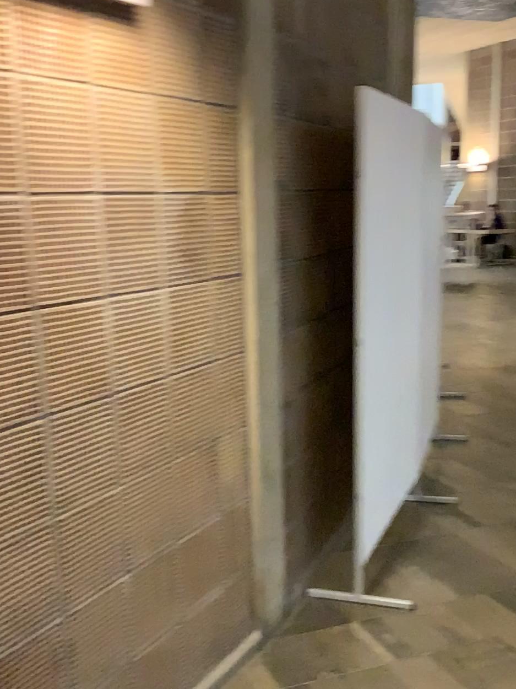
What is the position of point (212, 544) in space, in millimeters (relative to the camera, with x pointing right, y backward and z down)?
(-150, -2850, 654)

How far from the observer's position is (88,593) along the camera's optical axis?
89.5 inches

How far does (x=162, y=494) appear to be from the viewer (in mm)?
2565

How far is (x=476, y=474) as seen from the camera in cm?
485

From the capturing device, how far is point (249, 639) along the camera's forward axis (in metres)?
3.06

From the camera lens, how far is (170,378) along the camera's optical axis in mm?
2579

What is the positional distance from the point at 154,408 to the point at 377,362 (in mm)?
1382

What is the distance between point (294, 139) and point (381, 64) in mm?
1493

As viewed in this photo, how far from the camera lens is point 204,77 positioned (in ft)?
8.72

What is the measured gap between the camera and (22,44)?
1968 millimetres

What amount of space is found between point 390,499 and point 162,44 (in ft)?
7.67

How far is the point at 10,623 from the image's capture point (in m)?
2.02

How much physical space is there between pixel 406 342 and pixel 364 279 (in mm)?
615

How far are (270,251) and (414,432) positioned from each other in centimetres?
191

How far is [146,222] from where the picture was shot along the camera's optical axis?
2.43 m

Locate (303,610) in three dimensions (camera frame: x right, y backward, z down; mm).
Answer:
(173, -3328, 1023)

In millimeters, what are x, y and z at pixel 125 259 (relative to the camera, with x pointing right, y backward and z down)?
(-350, -2350, -224)

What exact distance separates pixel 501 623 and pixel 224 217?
5.88 ft
